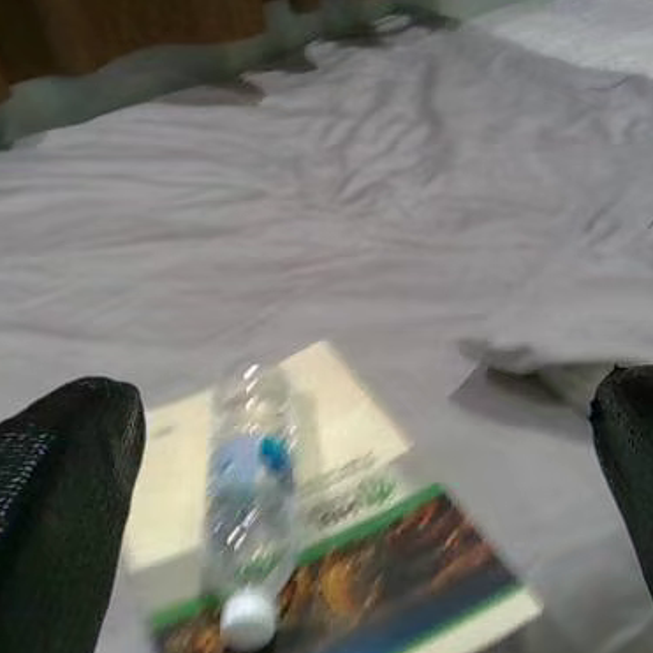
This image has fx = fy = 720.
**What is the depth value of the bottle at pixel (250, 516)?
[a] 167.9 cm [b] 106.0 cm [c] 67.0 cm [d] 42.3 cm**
[d] 42.3 cm

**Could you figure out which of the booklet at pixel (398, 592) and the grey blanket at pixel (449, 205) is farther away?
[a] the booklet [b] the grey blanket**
[b] the grey blanket

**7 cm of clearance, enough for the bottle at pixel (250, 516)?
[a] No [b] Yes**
[b] Yes

